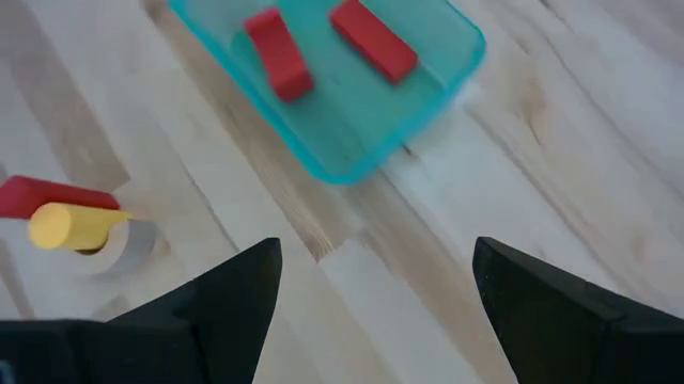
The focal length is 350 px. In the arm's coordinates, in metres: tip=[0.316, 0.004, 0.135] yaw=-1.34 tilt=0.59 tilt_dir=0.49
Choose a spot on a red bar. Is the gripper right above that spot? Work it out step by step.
Red bar: pixel (27, 192)
Going straight down, the gripper lands at: (397, 260)
Error right in the picture ≈ -0.221 m
Error up in the picture ≈ 0.041 m
Picture right, in the arm's axes = (cos(yaw), sin(yaw)) = (cos(-1.34), sin(-1.34)) = (0.229, -0.973)
Picture up, in the arm's axes = (-sin(yaw), cos(yaw)) = (0.973, 0.229)
Move = error right × picture right + error up × picture up = -0.221 × (0.229, -0.973) + 0.041 × (0.973, 0.229) = (-0.011, 0.224) m
Target = tip + move = (0.316, 0.004) + (-0.011, 0.224) = (0.305, 0.228) m
Distance to move = √((-0.011)² + 0.224²) = 0.224 m
Lined up (within 0.02 m)? 0.224 ≥ 0.02, so no
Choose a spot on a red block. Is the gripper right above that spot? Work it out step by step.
Red block: pixel (374, 41)
Going straight down, the gripper lands at: (397, 260)
Error right in the picture ≈ -0.012 m
Error up in the picture ≈ 0.160 m
Picture right, in the arm's axes = (cos(yaw), sin(yaw)) = (cos(-1.34), sin(-1.34)) = (0.229, -0.973)
Picture up, in the arm's axes = (-sin(yaw), cos(yaw)) = (0.973, 0.229)
Move = error right × picture right + error up × picture up = -0.012 × (0.229, -0.973) + 0.160 × (0.973, 0.229) = (0.153, 0.048) m
Target = tip + move = (0.316, 0.004) + (0.153, 0.048) = (0.469, 0.052) m
Distance to move = √(0.153² + 0.048²) = 0.160 m
Lined up (within 0.02 m)? 0.160 ≥ 0.02, so no
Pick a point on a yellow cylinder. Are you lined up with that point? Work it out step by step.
Yellow cylinder: pixel (67, 225)
Going straight down, the gripper lands at: (397, 260)
Error right in the picture ≈ -0.203 m
Error up in the picture ≈ 0.021 m
Picture right, in the arm's axes = (cos(yaw), sin(yaw)) = (cos(-1.34), sin(-1.34)) = (0.229, -0.973)
Picture up, in the arm's axes = (-sin(yaw), cos(yaw)) = (0.973, 0.229)
Move = error right × picture right + error up × picture up = -0.203 × (0.229, -0.973) + 0.021 × (0.973, 0.229) = (-0.026, 0.202) m
Target = tip + move = (0.316, 0.004) + (-0.026, 0.202) = (0.290, 0.206) m
Distance to move = √((-0.026)² + 0.202²) = 0.204 m
Lined up (within 0.02 m)? 0.204 ≥ 0.02, so no
